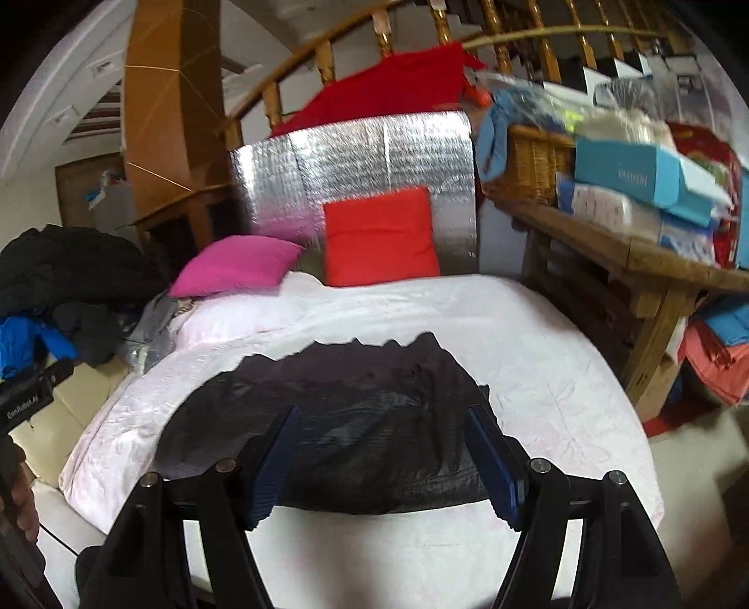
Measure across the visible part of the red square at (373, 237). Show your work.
Actual span ≈ 38.8 cm
Edge pixels: (326, 244), (431, 230)
Span in the image = sqrt((431 - 326)^2 + (244 - 230)^2) = 106 px
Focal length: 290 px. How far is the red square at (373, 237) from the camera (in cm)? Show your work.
Depth = focal length * actual span / span in the image = 290 * 38.8 / 106 = 106.2 cm
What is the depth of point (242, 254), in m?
0.797
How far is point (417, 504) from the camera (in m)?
0.284
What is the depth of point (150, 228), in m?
0.888
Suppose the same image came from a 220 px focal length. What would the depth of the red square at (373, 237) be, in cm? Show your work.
Depth = focal length * actual span / span in the image = 220 * 38.8 / 106 = 80.5 cm
